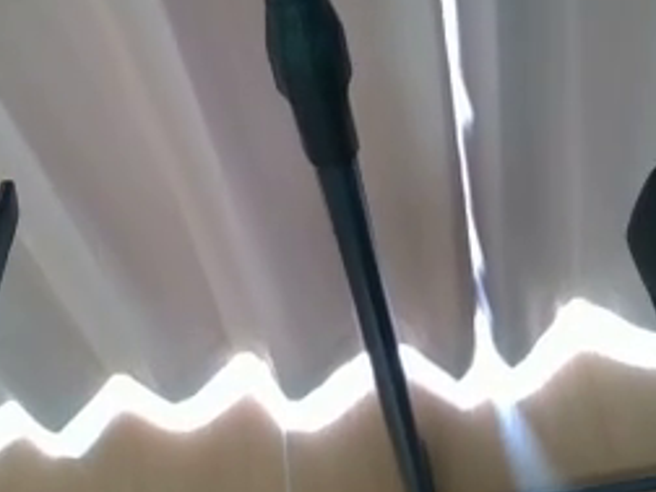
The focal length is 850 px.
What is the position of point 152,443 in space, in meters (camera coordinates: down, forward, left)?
(0.269, 1.156, 0.241)

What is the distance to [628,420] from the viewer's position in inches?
41.47

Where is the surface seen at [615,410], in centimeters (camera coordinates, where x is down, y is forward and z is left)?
(19.7, 106.3, -34.4)

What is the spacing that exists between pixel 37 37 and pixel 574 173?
1.755ft

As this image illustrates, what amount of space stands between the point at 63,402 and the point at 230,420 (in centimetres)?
23.1

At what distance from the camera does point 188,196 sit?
34.14 inches

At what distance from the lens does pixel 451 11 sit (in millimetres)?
693

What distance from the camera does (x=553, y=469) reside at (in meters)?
1.03

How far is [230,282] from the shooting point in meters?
0.97

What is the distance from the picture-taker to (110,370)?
116.0 cm

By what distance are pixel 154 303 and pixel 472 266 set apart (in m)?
0.37

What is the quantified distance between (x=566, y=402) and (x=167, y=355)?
0.50m

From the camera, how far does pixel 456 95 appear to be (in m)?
0.76

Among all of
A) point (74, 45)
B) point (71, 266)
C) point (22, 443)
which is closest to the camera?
point (74, 45)

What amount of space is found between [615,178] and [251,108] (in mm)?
384

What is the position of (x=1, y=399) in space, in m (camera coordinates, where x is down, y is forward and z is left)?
(0.208, 1.134, 0.445)

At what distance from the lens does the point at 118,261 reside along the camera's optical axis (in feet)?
3.03

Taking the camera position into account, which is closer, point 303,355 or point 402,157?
point 402,157

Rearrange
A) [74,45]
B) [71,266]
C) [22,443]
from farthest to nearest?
1. [22,443]
2. [71,266]
3. [74,45]

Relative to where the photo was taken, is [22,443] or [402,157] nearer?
[402,157]

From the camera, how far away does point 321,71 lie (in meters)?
0.36

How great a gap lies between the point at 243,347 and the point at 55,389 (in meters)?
0.26
